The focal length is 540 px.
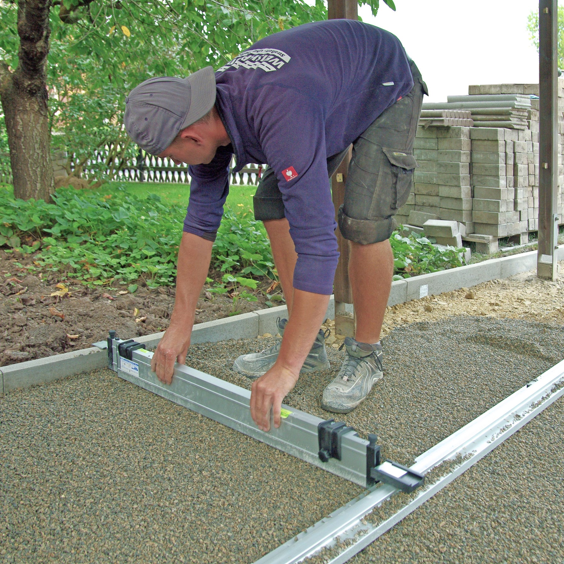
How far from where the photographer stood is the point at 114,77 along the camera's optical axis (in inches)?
268

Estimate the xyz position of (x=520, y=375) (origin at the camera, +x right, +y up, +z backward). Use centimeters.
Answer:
(113, -44, -254)

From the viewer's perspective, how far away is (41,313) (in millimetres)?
3244

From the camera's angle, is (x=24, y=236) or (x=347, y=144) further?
(x=24, y=236)

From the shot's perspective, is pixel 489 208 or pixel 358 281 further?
pixel 489 208

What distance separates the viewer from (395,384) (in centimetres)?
243

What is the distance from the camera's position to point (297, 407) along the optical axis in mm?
2210

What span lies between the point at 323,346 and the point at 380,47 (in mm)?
1336

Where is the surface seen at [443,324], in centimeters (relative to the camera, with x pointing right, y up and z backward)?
(102, -27, -339)

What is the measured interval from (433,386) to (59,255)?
3.00m

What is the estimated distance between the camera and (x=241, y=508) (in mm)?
1598

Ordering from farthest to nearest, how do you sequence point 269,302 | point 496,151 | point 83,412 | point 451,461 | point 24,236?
1. point 496,151
2. point 24,236
3. point 269,302
4. point 83,412
5. point 451,461

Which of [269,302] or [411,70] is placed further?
[269,302]

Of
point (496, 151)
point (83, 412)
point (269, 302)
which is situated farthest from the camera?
point (496, 151)

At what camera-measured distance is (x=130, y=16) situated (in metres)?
5.93

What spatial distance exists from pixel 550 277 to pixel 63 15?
5.82m

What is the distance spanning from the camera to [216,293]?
379cm

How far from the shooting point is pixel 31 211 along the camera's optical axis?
15.4 feet

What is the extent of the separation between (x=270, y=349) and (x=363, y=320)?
1.61 ft

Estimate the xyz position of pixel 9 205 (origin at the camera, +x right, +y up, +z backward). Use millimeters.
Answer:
(-2459, 692, -4891)

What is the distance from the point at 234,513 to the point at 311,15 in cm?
471

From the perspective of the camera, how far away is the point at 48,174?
5474mm

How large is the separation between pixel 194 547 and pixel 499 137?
5.54 m
